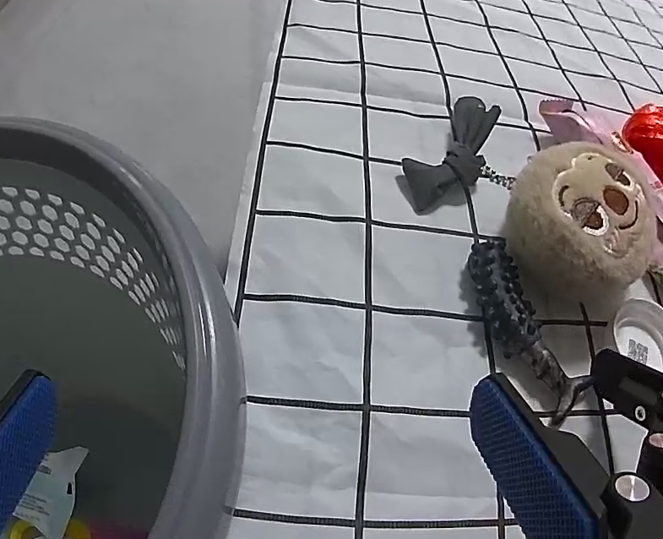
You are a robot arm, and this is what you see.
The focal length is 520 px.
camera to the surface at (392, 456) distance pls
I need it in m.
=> 0.159 meters
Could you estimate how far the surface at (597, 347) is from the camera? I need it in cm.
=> 19.0 centimeters
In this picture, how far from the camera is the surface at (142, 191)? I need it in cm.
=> 17.9 centimeters
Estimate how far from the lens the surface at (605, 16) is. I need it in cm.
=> 37.9 centimeters
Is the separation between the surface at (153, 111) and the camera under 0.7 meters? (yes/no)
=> no
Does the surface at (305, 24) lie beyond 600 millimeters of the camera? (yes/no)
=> no
